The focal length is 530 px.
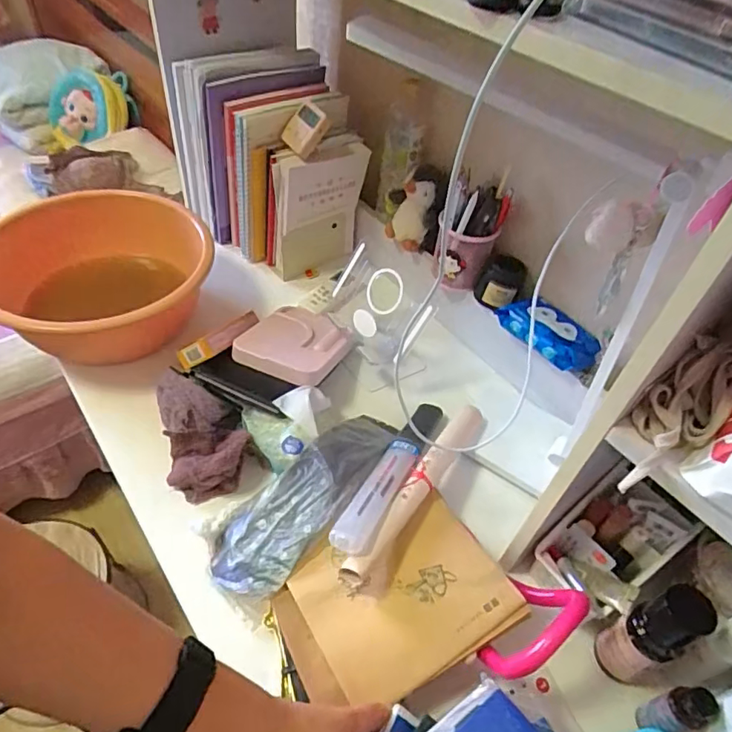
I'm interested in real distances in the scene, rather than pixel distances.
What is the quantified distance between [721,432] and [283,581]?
41.0 centimetres

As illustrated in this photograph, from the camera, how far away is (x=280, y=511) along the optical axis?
582 millimetres

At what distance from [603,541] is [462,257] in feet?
1.325

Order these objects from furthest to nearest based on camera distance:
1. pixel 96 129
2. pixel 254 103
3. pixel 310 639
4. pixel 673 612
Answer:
pixel 96 129, pixel 254 103, pixel 310 639, pixel 673 612

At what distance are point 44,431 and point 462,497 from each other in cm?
96.9

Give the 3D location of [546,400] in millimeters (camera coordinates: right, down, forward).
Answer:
(250, 48, 739)

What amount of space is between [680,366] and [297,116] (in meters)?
0.618

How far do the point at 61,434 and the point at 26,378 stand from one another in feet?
0.560

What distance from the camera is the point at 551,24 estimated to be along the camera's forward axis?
1.106ft

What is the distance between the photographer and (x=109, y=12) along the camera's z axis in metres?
1.546

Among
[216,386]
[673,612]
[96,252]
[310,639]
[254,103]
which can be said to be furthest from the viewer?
[96,252]

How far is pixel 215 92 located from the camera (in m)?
0.752

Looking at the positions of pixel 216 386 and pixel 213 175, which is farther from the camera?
pixel 213 175

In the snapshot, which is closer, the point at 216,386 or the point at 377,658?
the point at 377,658

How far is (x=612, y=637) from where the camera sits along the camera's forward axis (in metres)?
0.518

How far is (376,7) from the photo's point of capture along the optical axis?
0.469 meters

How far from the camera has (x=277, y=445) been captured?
2.080 ft

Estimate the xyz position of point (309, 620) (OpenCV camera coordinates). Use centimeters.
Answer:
(-5.5, 24.6, 51.7)

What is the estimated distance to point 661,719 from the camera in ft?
1.585

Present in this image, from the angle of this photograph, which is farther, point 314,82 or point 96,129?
point 96,129

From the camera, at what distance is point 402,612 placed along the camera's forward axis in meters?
0.514

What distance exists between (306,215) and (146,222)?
255mm

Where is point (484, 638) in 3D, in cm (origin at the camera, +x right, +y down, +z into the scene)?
(11.1, 25.4, 49.9)
